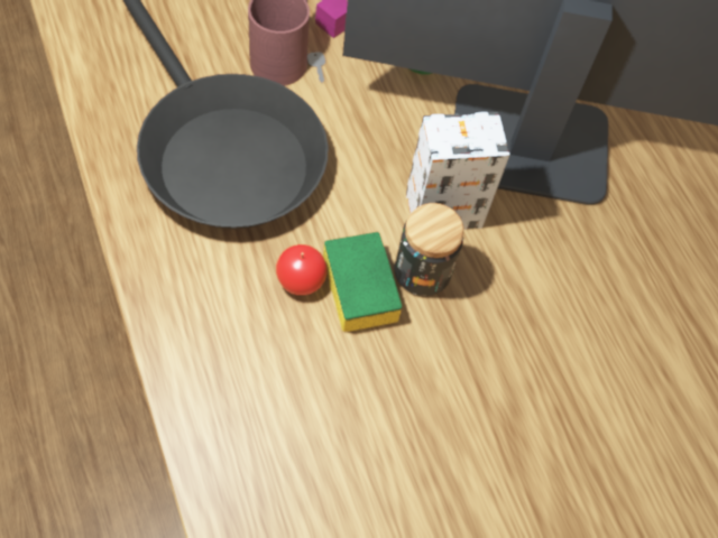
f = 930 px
Input: Camera-to-sponge near (361, 281) range?
Output: Approximately 111.1cm.
Input: Say which is more distant from the camera: the key near (316, 63) or the jar near (429, 249).
Output: The key.
Input: How much depth separates the spot at pixel (375, 313) from the cube near (331, 16)?
Output: Approximately 22.2cm.
Input: If you measured straight from the sponge near (361, 281) to the spot at pixel (577, 280) with a ruler, what would you get?
Output: Approximately 28.7cm.
Input: what is distance between the key near (316, 63) and the cube near (331, 16)
Output: Approximately 7.0cm.
